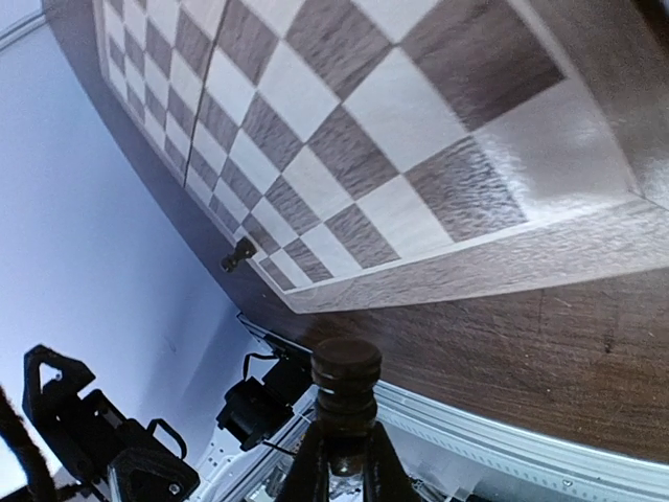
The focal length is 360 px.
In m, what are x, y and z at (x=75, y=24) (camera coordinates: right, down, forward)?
(-0.322, -0.273, 0.289)

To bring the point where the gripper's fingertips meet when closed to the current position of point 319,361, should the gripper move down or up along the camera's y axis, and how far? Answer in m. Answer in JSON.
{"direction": "up", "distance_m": 0.028}

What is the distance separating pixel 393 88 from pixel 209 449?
1.753ft

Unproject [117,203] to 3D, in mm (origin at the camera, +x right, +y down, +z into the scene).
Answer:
(-367, -74, 507)

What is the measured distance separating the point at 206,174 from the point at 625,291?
0.24 m

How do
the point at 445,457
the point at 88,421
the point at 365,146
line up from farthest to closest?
the point at 445,457 > the point at 88,421 > the point at 365,146

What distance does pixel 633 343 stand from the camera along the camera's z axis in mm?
111

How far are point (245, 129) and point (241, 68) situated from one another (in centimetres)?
3.4

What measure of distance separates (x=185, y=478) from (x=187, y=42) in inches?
9.62

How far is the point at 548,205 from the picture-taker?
0.08 metres

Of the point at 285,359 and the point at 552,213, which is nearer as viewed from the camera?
the point at 552,213

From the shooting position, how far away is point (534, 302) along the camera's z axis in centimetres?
14.0

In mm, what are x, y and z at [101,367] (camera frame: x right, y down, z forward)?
(-426, 214, 513)

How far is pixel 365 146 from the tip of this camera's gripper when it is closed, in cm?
9.1

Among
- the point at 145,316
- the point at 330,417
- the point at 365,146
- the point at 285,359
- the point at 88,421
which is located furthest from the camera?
the point at 145,316

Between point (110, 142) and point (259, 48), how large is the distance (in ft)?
1.72

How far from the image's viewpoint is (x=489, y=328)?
0.17 m

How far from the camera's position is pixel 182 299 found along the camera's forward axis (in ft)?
1.92

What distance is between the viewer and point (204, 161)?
0.21 metres

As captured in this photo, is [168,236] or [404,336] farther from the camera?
[168,236]

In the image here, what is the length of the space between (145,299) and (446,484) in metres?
0.65

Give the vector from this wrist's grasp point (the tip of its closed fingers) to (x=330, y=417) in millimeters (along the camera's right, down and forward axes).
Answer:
(-4, -13, -12)

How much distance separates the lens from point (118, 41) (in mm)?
183

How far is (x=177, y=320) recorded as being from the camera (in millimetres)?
583

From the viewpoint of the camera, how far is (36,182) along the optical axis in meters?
0.43

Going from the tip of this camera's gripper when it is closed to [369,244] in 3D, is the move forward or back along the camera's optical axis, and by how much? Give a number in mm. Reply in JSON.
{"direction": "forward", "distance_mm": 59}
